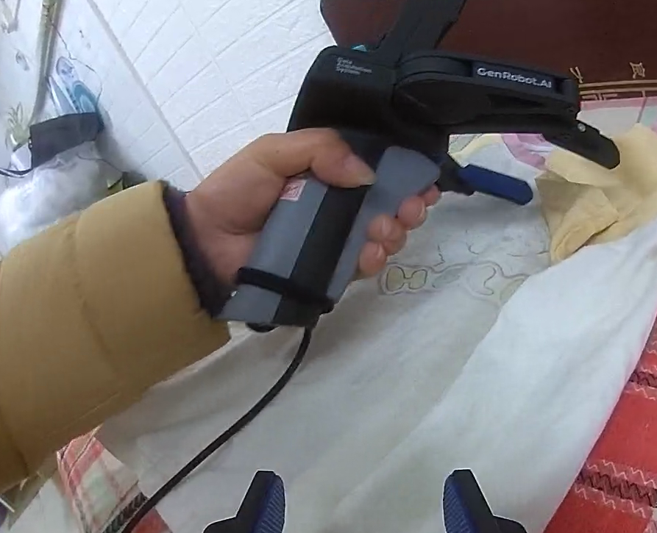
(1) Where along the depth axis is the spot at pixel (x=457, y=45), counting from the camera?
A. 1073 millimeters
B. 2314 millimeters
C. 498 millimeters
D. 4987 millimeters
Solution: C
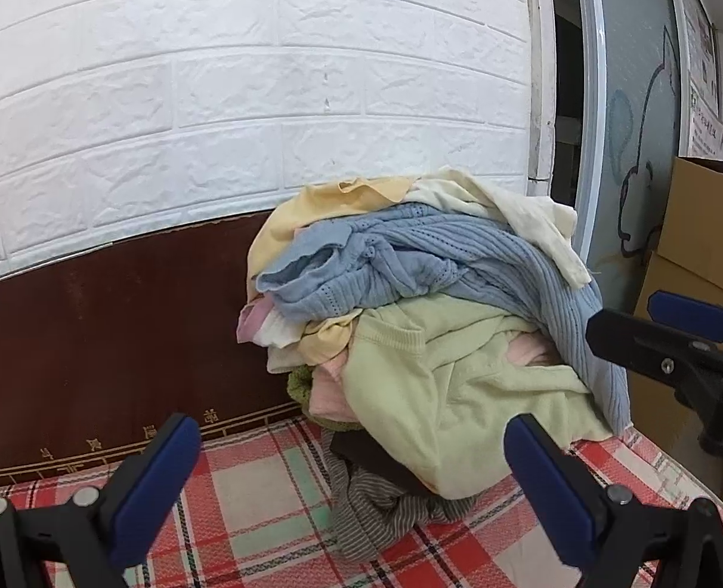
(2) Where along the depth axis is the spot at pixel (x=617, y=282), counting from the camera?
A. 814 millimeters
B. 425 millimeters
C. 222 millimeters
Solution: A
